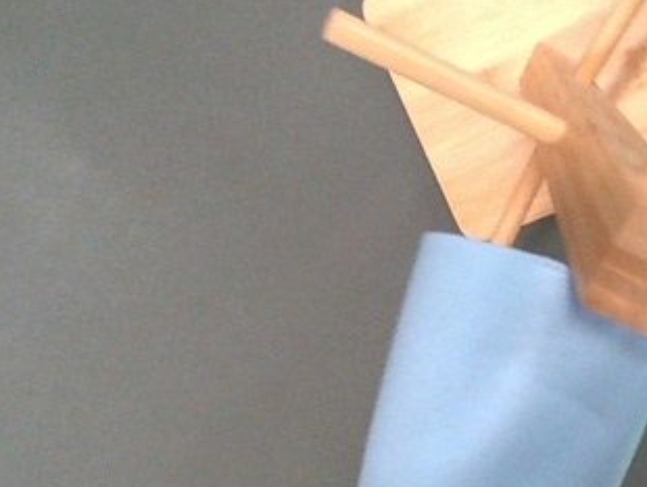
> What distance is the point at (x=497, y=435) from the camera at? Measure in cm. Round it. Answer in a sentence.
The point at (x=497, y=435) appears at a camera distance of 19 centimeters.
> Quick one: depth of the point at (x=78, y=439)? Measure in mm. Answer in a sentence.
From where the picture was taken, the point at (x=78, y=439) is about 618 millimeters away.
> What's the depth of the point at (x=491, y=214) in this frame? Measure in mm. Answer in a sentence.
The distance from the camera to the point at (x=491, y=214) is 503 millimeters.
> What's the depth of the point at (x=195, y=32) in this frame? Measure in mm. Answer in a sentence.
From the viewpoint of this photo, the point at (x=195, y=32) is 505 millimeters away.
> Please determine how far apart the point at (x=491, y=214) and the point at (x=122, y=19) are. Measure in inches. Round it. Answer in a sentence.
The segment joining the point at (x=491, y=214) and the point at (x=122, y=19) has a length of 10 inches.
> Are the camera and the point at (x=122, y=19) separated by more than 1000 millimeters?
no
